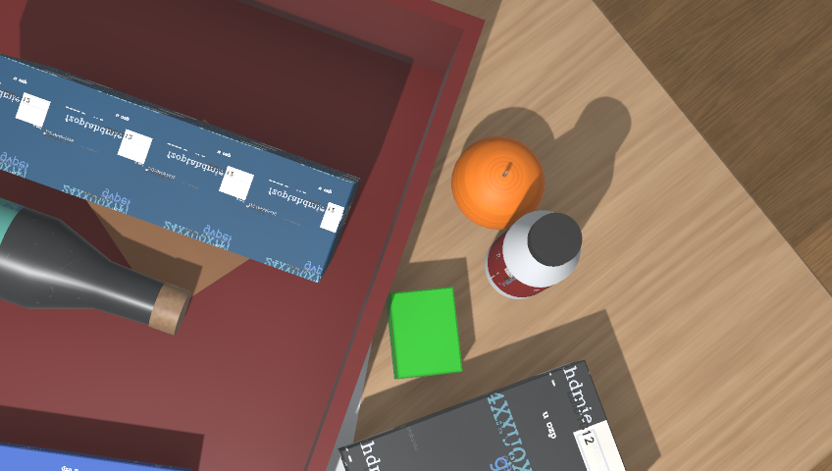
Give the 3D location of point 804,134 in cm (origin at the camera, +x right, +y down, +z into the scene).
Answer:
(53.2, -13.8, 195.7)

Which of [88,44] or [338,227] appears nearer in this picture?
[338,227]

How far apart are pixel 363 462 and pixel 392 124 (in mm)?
234

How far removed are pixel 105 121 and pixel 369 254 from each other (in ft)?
0.753

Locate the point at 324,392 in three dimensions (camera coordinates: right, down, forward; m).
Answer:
(-0.060, 0.104, 0.938)

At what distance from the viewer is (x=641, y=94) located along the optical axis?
985 mm

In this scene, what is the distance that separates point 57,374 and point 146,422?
0.066 meters

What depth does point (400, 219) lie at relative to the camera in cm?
83.9

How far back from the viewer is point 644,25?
195.8cm

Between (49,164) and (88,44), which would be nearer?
(49,164)

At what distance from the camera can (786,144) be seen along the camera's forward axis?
195.3 cm

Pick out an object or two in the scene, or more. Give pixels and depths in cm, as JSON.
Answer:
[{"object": "block", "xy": [424, 333], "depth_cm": 91.1}]

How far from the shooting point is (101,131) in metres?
0.787

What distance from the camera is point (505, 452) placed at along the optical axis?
879mm

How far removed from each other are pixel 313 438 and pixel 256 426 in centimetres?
3.8

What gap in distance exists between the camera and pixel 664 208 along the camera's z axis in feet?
3.203

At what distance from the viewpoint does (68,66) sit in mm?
952
